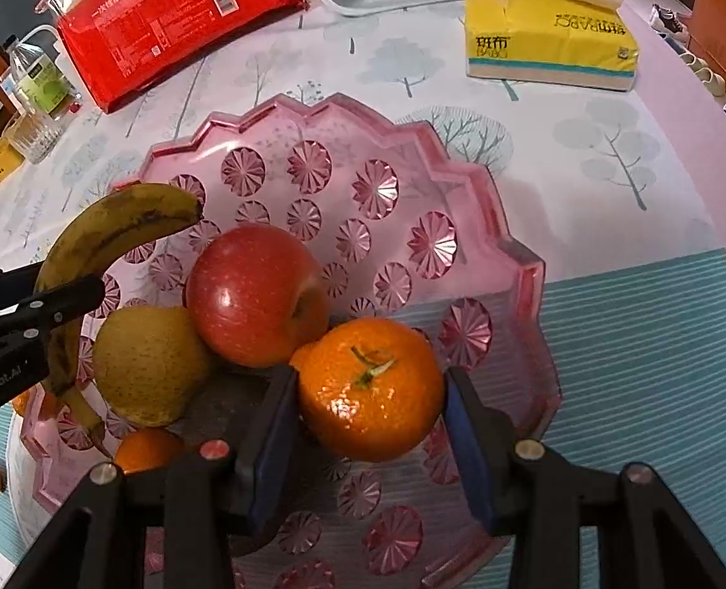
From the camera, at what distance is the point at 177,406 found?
156mm

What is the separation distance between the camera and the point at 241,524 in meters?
0.07

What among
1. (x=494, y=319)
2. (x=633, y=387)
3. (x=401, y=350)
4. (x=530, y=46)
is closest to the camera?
(x=401, y=350)

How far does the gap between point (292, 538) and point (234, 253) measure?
127 mm

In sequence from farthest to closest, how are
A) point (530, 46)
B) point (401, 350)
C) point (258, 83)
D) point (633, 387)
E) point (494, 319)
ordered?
1. point (258, 83)
2. point (530, 46)
3. point (633, 387)
4. point (494, 319)
5. point (401, 350)

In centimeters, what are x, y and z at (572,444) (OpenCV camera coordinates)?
(9.9, 7.2, 15.5)

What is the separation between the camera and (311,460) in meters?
0.17

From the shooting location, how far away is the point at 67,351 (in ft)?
0.51

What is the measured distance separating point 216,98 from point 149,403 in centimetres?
30.9

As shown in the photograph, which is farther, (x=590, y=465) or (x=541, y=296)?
(x=590, y=465)

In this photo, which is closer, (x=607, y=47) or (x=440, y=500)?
(x=440, y=500)

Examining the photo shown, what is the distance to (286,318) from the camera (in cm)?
15.8

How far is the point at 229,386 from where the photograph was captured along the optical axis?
0.15 m

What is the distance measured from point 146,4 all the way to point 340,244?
1.318 feet

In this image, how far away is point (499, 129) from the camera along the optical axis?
235 mm

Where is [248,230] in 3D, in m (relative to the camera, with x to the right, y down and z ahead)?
(-0.051, -0.028, 0.165)

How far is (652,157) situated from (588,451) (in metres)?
0.20

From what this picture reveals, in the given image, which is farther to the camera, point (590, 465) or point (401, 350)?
point (590, 465)

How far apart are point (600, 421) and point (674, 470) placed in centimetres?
5.5

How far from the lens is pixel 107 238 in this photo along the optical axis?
0.16 m

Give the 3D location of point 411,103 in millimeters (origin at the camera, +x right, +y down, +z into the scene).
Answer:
(36, -142, 262)

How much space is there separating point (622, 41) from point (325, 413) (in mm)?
301

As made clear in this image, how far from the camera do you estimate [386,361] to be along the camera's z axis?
0.334 feet
